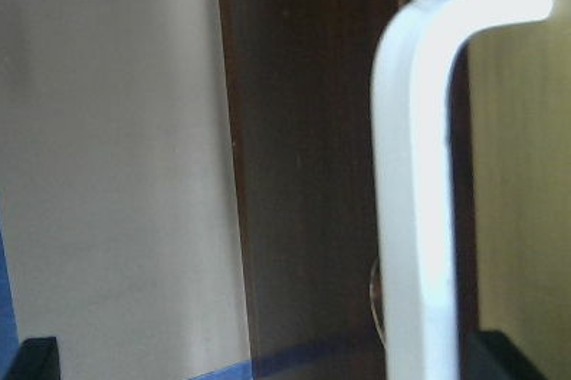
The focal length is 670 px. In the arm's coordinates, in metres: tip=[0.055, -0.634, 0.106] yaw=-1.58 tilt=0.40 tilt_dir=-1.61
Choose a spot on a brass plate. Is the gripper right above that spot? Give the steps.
Brass plate: pixel (534, 121)
Going straight down, the gripper lands at: (125, 222)
Offset right in the picture ≈ 0.038 m
Offset up in the picture ≈ 0.058 m
Picture right, in the arm's axes = (cos(yaw), sin(yaw)) = (cos(-1.58), sin(-1.58)) = (-0.009, -1.000)
Picture up, in the arm's axes = (-sin(yaw), cos(yaw)) = (1.000, -0.009)
Move = offset right × picture right + offset up × picture up = 0.038 × (-0.009, -1.000) + 0.058 × (1.000, -0.009) = (0.058, -0.039) m
New position = tip + move = (0.055, -0.634) + (0.058, -0.039) = (0.113, -0.673) m
Distance to move = √(0.058² + (-0.039)²) = 0.070 m
Lined up (within 0.02 m)? 0.070 ≥ 0.02, so no
